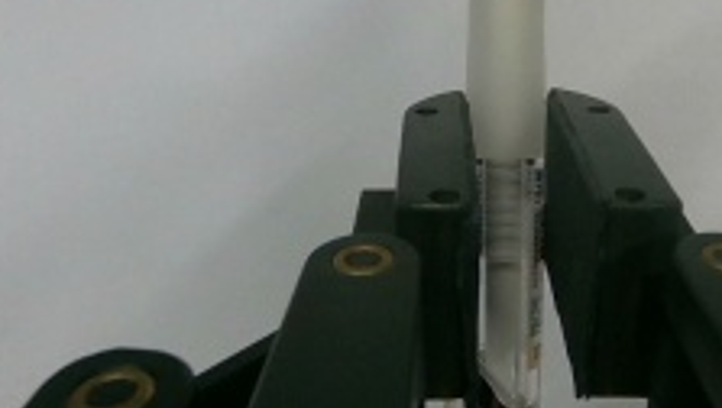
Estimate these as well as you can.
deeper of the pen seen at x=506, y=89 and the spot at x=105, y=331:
spot at x=105, y=331
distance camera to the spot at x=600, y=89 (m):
0.163
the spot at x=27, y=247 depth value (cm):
19.1
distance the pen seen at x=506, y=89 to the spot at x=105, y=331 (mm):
131
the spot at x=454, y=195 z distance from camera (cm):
8.2
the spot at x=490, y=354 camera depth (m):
0.096
